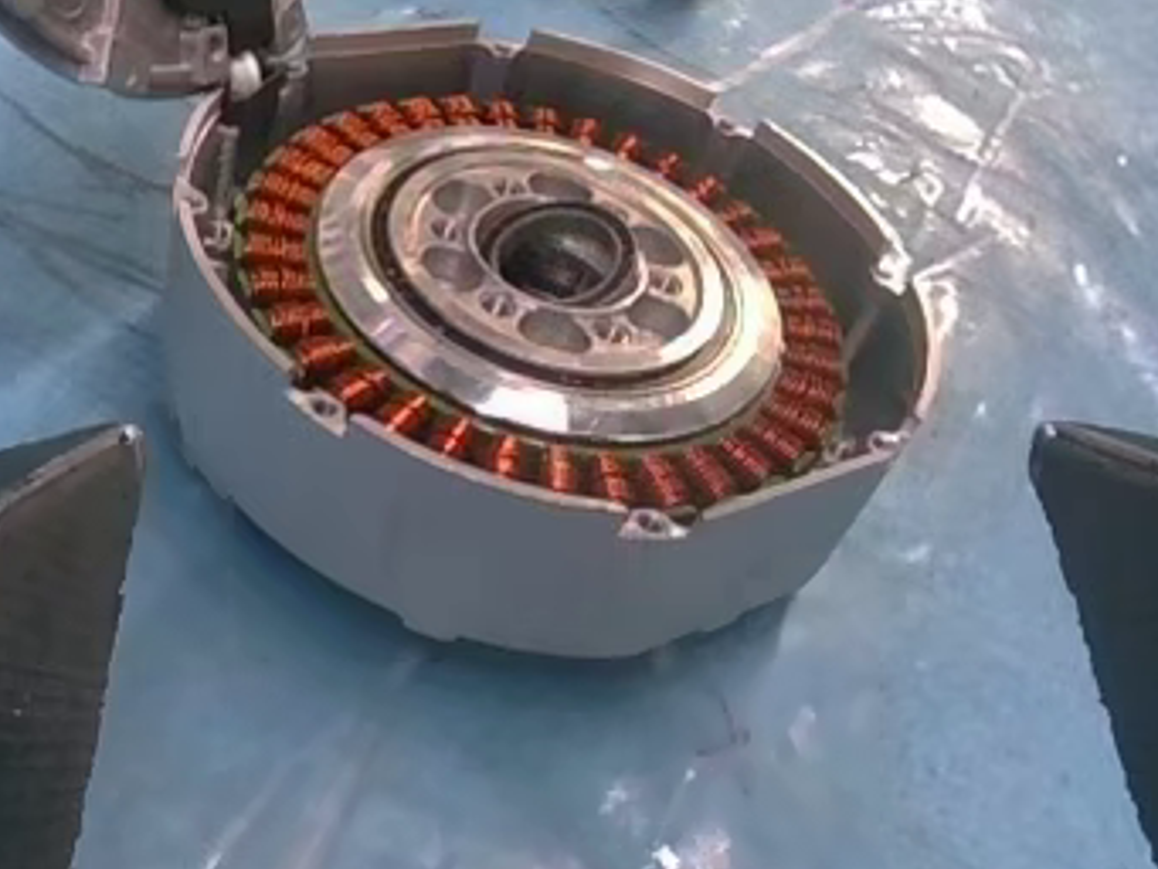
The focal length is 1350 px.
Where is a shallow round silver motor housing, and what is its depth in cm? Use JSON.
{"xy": [517, 561], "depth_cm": 12.7}
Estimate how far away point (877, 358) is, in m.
0.16
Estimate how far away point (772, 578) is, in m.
0.14
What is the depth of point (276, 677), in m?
0.14
